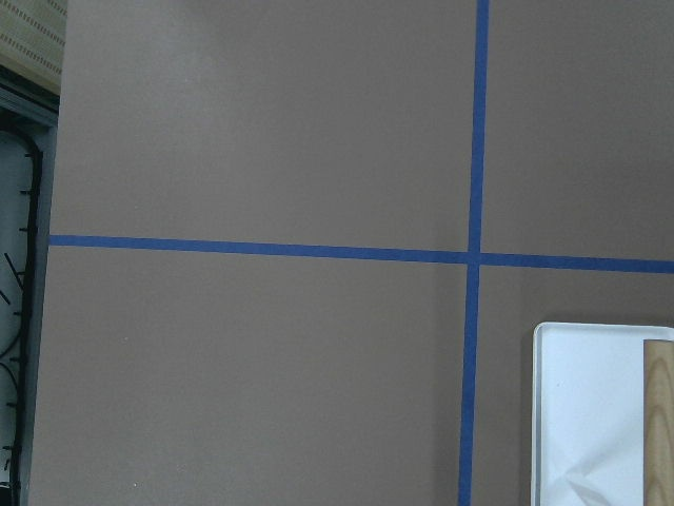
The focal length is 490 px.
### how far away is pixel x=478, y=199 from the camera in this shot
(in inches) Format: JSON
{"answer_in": 15.9}

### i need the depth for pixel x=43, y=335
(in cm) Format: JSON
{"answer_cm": 46.0}

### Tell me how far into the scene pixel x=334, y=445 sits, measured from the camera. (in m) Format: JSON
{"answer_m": 0.408}

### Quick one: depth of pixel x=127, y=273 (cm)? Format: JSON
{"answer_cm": 45.0}

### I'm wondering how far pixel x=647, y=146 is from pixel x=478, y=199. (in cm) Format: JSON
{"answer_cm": 13.6}

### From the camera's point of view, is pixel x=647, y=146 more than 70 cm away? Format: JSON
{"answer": false}

